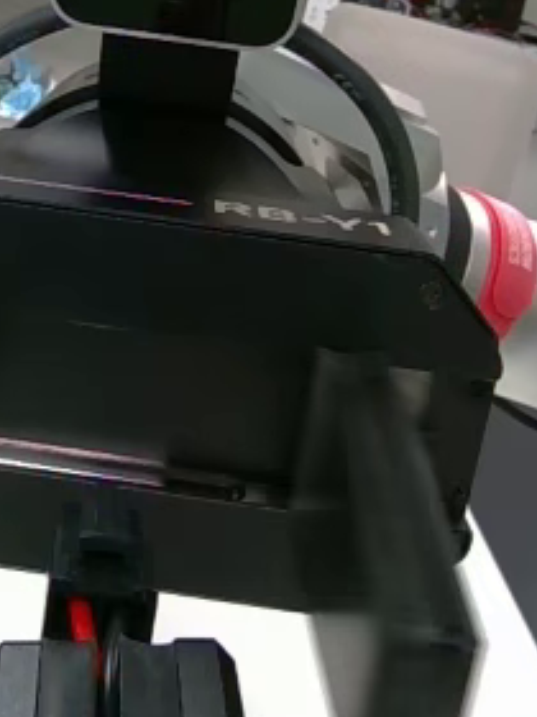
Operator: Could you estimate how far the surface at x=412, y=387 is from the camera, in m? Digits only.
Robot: 0.171
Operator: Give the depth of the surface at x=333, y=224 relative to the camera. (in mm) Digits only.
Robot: 171
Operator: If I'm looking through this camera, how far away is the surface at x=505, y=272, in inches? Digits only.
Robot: 14.1
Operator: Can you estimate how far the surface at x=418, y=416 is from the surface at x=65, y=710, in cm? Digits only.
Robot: 9.0
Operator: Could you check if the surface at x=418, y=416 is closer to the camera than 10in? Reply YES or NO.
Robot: YES.
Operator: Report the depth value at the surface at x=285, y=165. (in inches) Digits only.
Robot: 8.4
